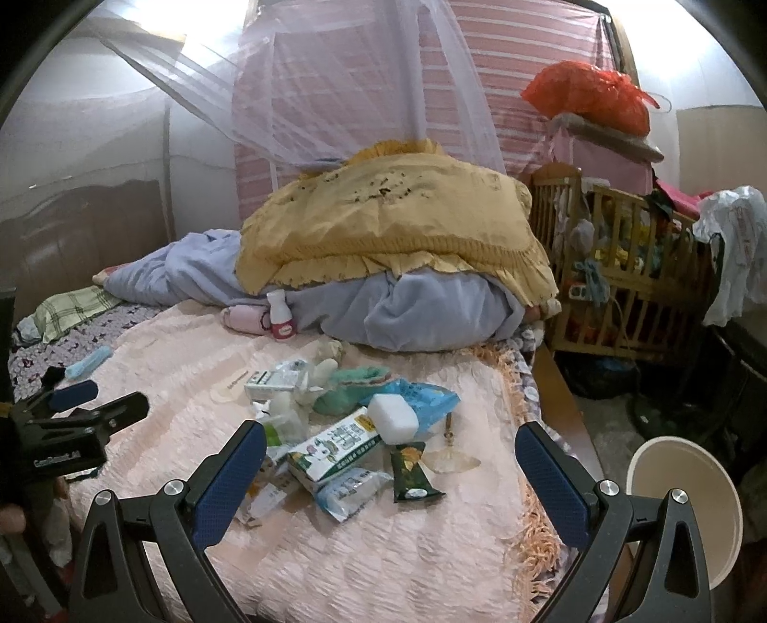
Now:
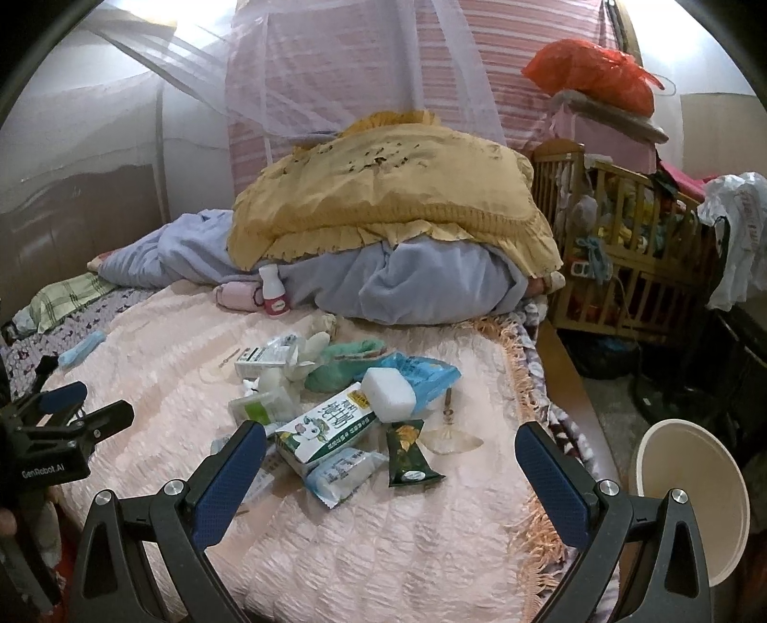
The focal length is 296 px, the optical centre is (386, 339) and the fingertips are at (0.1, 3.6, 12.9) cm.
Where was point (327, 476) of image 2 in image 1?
[337, 493]
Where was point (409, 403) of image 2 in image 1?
[412, 427]
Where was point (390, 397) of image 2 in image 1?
[394, 421]
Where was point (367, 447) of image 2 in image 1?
[373, 467]
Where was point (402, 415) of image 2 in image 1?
[406, 438]
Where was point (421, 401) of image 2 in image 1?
[423, 425]
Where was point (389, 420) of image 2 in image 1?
[394, 442]
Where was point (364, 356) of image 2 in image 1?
[370, 382]
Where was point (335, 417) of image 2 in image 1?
[344, 439]
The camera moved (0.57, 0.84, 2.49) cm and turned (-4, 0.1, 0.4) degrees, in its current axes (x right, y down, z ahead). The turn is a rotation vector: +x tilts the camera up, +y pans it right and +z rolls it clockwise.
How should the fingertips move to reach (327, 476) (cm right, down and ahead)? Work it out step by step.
In image 1: (337, 493)
Lens distortion: noticeable, but triangulation still works here
With the camera's turn undone = (337, 493) rotated by (4, -0.1, -0.4) degrees = (339, 468)
Disparity in x = 339 - 327 = 12 px
Pixels from centre = 339 - 386 = -47 px
Depth = (focal length * move right - pixels from centre * move ahead) / disparity = (296 * 0.57 - (-47) * 2.49) / 12 = (168.72 - (-117.03)) / 12 = 285.75 / 12 = 23.8 cm
Right of the camera: about -5.2 cm
Down from the camera: about 12.1 cm
Offset = (right, down, depth) - fingertips = (-5.2, 12.1, 23.8) - (0.1, 3.6, 12.9) = (-5.3, 8.5, 10.9) cm
Is that point where the fingertips would close? no
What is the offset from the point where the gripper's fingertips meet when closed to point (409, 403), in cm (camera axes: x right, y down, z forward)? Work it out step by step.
In image 1: (412, 427)
Lens distortion: small
With the camera's turn undone = (412, 427) rotated by (4, -0.1, -0.4) degrees = (412, 405)
Disparity in x = 412 - 409 = 3 px, too small to triangulate
Depth: about 29.4 cm
Right of the camera = (x - centre x) * depth / focal length = (409 - 386) * 29.4 / 296 = 2.3 cm
Down from the camera = (y - centre y) * depth / focal length = (403 - 339) * 29.4 / 296 = 6.4 cm
Offset = (right, down, depth) - fingertips = (2.3, 6.4, 29.4) - (0.1, 3.6, 12.9) = (2.2, 2.8, 16.5) cm
Is that point where the fingertips would close? no
